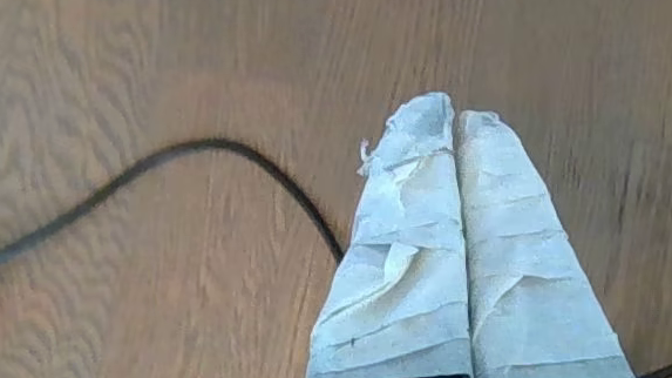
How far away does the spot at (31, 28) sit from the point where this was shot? ~68.4 centimetres.
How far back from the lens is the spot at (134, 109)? ~66.9 centimetres.
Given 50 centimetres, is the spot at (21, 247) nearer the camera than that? No.
